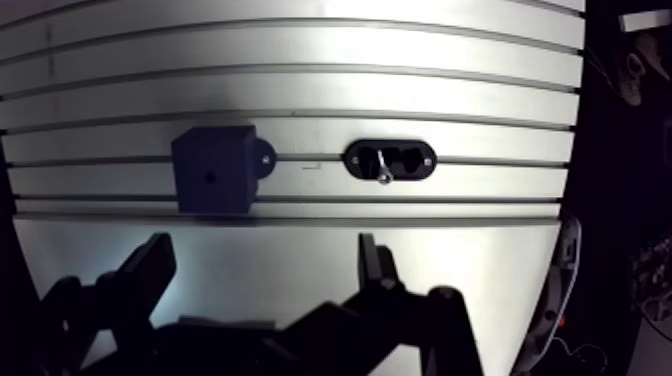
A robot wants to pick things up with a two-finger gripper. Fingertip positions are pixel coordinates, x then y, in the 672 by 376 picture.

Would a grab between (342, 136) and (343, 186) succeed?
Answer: No

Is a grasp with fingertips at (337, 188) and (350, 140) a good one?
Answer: No

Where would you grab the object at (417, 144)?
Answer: [[372, 192], [399, 138]]

